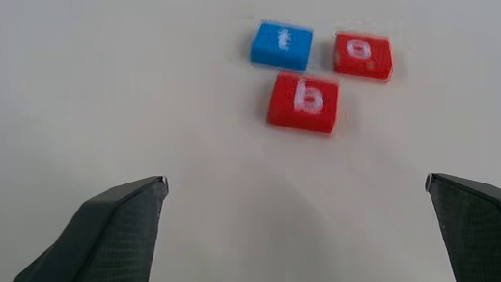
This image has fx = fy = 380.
Query: narrower than 2 centimeters, the blue block at <279, 44>? (yes/no)
Result: No
Query: Say the depth of the blue block at <279, 44>.
Result: 20.6 centimeters
